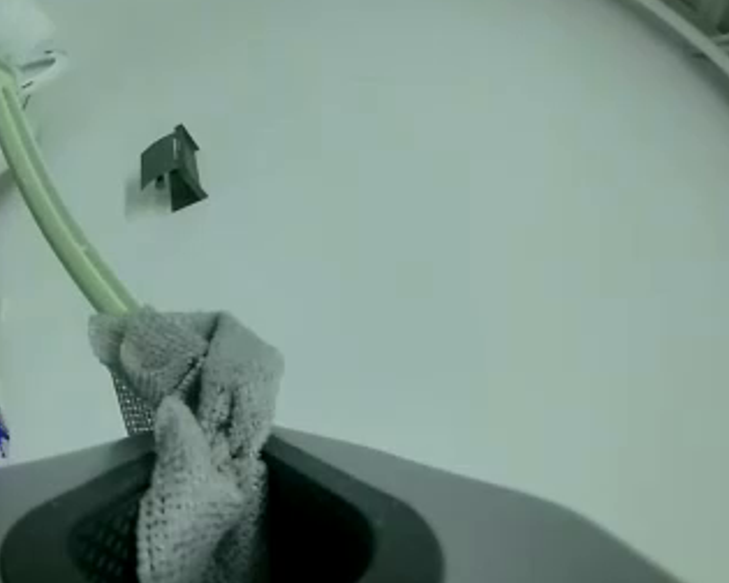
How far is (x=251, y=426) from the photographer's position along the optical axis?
8.6 centimetres

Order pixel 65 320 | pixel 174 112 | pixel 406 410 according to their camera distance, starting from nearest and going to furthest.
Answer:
1. pixel 406 410
2. pixel 65 320
3. pixel 174 112

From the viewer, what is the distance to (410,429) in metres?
0.544

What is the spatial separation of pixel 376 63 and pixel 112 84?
99.6cm

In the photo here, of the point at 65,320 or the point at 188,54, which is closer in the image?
the point at 65,320

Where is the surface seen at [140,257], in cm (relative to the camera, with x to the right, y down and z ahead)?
(-49.8, -7.0, 66.9)

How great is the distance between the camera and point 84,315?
0.619 m

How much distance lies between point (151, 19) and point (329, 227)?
137.0cm

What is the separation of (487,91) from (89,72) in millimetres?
1524

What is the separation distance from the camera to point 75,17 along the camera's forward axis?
84.0cm

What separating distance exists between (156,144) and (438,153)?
63.7 centimetres

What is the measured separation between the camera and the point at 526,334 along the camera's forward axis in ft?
1.918

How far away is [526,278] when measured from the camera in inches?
24.19

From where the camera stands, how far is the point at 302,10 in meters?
0.961

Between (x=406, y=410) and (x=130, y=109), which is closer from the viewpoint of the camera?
(x=406, y=410)

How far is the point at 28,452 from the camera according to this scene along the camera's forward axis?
507 millimetres

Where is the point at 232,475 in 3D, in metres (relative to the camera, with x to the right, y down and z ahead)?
(-0.029, 0.046, 0.077)

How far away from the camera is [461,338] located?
1.929 ft

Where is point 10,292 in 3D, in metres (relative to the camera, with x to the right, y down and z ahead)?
(-0.966, 0.032, 0.643)

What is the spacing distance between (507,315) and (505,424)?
0.169m

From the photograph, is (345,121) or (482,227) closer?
(482,227)

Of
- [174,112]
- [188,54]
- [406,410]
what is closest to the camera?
[406,410]

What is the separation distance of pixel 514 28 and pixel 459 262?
0.740m
